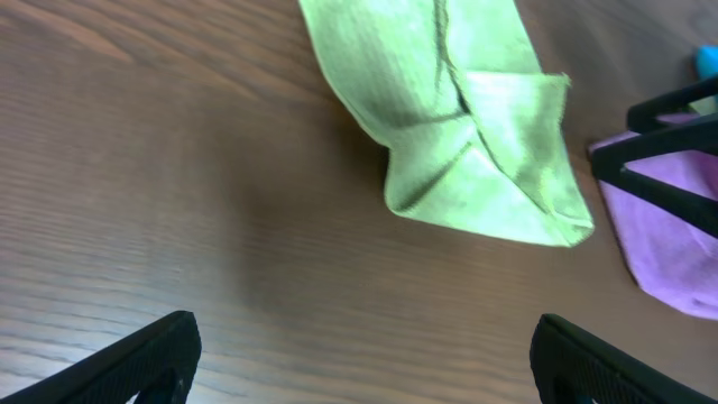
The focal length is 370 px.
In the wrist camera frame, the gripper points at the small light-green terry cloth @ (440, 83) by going up.
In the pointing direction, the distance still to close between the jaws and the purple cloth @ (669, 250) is 20.2 centimetres.
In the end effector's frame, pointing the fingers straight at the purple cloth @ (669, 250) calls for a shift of 27.7 centimetres to the right and 10.9 centimetres down.
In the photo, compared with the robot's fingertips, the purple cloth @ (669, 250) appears higher.
